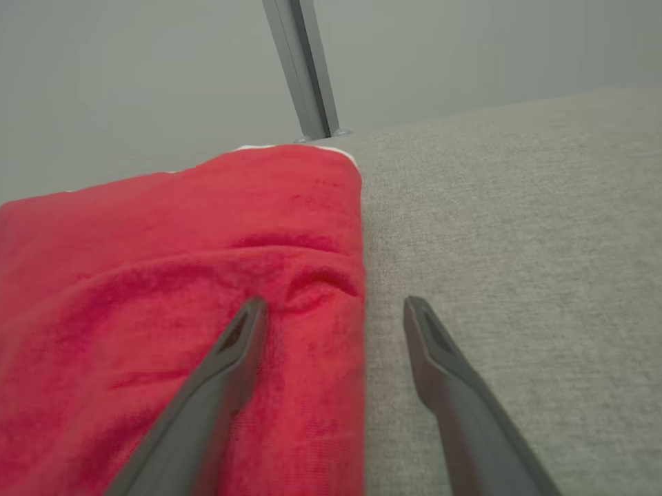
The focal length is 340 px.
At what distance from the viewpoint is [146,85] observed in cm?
56.8

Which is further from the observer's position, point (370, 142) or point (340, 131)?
point (340, 131)

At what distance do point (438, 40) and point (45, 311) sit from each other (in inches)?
22.05

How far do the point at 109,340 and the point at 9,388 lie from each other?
2.7 cm

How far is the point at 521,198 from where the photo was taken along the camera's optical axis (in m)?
0.16

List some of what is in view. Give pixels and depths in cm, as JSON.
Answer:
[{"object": "red cloth", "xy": [163, 275], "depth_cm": 10.4}]

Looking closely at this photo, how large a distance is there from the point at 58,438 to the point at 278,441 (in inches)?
2.26

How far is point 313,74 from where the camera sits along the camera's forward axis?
555mm

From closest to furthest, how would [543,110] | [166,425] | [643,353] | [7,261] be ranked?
1. [166,425]
2. [643,353]
3. [7,261]
4. [543,110]

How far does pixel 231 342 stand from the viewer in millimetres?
85

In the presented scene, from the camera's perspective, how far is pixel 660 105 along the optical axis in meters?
0.20

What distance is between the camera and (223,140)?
622 mm

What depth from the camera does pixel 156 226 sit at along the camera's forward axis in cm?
11.9

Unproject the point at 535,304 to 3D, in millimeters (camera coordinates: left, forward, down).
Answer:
(-69, 114, 19)

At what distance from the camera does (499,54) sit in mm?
502

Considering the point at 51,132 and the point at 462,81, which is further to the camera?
the point at 51,132

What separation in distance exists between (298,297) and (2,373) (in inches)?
3.35

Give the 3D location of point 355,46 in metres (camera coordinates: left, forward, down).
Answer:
(-0.035, 0.513, -0.292)
